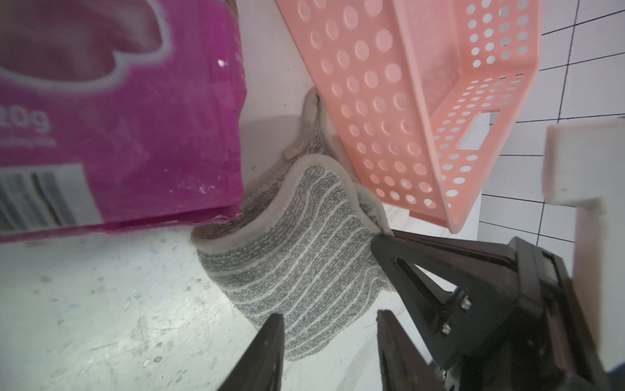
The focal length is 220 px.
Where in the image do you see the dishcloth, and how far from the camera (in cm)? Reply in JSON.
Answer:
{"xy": [297, 243], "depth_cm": 12.7}

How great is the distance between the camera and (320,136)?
0.552 ft

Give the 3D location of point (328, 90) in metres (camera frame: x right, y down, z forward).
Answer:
(0.007, -0.069, 0.153)

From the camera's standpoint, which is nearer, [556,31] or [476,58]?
[476,58]

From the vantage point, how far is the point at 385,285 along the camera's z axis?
0.544 ft

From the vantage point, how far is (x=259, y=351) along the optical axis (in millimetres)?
67

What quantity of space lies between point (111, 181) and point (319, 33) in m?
0.121

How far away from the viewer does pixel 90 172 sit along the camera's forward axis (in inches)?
2.43

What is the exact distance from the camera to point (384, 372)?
0.259ft

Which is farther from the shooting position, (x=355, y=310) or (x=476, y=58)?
(x=476, y=58)

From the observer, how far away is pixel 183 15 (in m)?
0.066

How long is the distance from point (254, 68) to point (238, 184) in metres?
0.078

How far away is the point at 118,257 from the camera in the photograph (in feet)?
0.350

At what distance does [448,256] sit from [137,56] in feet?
0.510

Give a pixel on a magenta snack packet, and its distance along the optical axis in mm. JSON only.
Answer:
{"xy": [118, 118], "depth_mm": 63}

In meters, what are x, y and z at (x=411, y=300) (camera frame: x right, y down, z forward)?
(0.057, 0.061, 0.135)

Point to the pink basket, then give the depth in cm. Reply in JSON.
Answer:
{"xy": [422, 101], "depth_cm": 11.4}

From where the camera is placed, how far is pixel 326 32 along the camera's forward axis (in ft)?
0.404

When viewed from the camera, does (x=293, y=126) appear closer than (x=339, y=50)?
No

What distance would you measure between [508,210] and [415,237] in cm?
44.9
